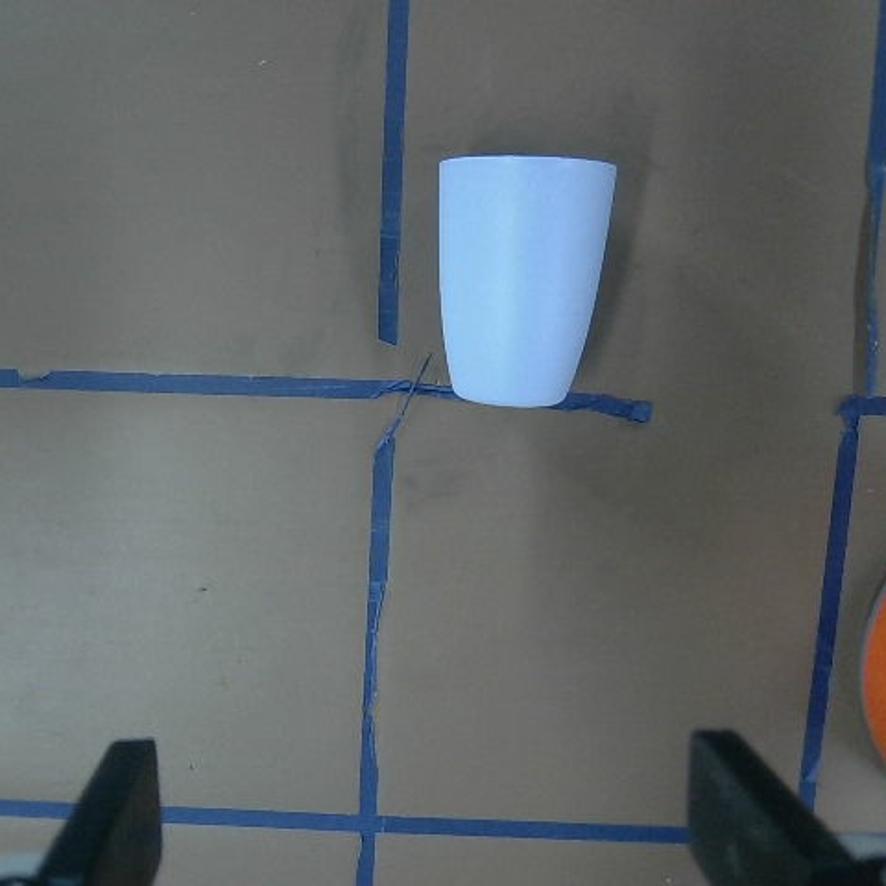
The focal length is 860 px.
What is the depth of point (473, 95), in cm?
42.0
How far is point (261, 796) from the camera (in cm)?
46.6
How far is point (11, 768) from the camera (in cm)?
46.7
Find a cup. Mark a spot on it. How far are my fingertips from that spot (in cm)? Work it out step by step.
Where the fingertips would meet: pixel (418, 754), depth ≈ 16.0 cm
Cup: pixel (525, 220), depth ≈ 36.0 cm
Forward = object depth − fingertip depth = 36.0 − 16.0 = 20.0 cm
Right of the fingertips ≈ 6.0 cm
Down from the fingertips ≈ -15.3 cm
Distance = √(forward² + right² + down²) = √(20.0² + 6.0² + (-15.3)²) = 25.9 cm
